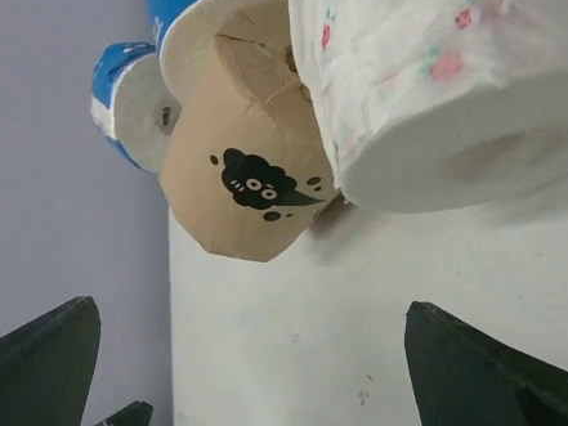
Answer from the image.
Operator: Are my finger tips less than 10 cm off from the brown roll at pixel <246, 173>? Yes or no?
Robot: no
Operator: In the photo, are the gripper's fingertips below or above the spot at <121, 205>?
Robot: below
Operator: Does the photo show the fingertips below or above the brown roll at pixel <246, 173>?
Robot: below
